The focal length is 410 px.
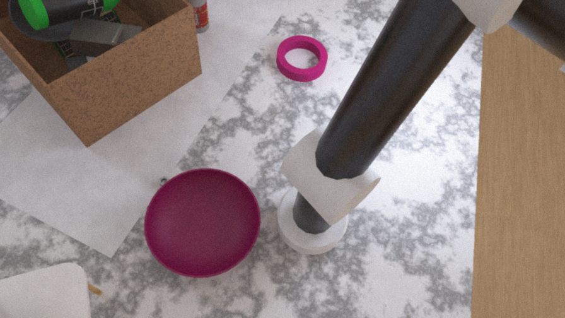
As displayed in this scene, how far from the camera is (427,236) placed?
0.70 m

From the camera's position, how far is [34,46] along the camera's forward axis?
81.7 centimetres

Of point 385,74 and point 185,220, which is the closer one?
point 385,74

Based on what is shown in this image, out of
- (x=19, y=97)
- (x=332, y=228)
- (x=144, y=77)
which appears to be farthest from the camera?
(x=19, y=97)

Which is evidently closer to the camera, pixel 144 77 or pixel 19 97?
pixel 144 77

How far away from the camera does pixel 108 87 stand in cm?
66.1

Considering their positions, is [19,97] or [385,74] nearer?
[385,74]

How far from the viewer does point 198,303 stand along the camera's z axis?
0.62 m

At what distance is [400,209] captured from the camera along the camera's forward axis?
71.8cm

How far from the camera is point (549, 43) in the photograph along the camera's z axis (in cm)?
36.8

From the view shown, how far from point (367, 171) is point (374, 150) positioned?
0.184 ft

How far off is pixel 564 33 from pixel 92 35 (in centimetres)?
66.4

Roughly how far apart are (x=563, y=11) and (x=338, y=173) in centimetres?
25.9

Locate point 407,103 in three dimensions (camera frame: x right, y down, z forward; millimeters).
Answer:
(120, -54, 392)

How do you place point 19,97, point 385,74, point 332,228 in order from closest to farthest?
1. point 385,74
2. point 332,228
3. point 19,97

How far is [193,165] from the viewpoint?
2.380ft

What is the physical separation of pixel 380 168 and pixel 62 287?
536mm

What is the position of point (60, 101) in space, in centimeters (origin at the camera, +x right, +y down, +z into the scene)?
(-33.2, -8.5, 61.0)

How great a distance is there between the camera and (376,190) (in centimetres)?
73.2

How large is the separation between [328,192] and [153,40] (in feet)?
1.29

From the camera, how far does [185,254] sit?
0.64 meters

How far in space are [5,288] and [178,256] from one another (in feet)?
0.73

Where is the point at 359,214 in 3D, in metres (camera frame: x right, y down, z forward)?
(0.133, 0.097, 0.707)
